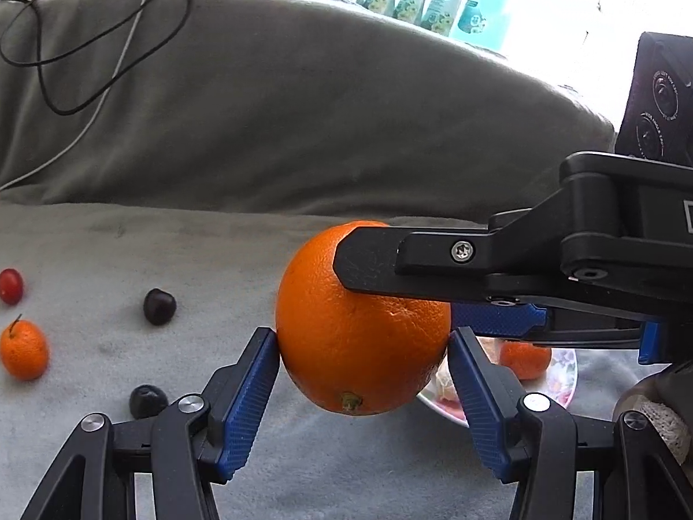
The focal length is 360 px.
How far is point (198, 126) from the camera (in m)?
0.282
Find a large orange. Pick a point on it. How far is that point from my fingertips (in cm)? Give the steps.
Where the fingertips would meet: pixel (363, 334), depth ≈ 13.1 cm
Large orange: pixel (359, 354), depth ≈ 9.6 cm
Forward = object depth − fingertip depth = 9.6 − 13.1 = -3.5 cm
Right of the fingertips ≈ -0.1 cm
Down from the fingertips ≈ -0.4 cm
Distance = √(forward² + right² + down²) = √((-3.5)² + (-0.1)² + (-0.4)²) = 3.5 cm
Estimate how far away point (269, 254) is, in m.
0.287
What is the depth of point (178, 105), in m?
0.265
